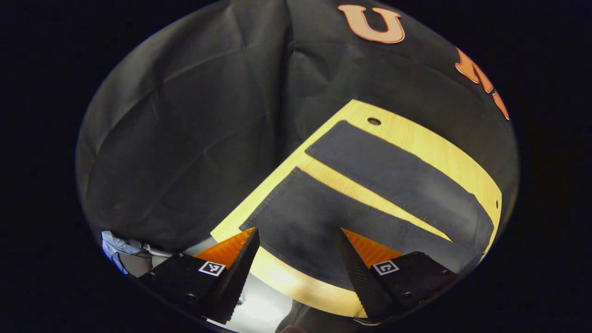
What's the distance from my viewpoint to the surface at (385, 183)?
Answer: Roughly 10.8 in from the viewpoint.
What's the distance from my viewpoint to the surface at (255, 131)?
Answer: Roughly 27.7 in from the viewpoint.
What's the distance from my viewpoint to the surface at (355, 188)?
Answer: Roughly 10.8 in from the viewpoint.
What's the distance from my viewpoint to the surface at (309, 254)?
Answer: Roughly 8.2 in from the viewpoint.
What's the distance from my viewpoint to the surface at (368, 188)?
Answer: Roughly 10.7 in from the viewpoint.
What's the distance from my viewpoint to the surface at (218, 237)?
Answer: Roughly 9.3 in from the viewpoint.
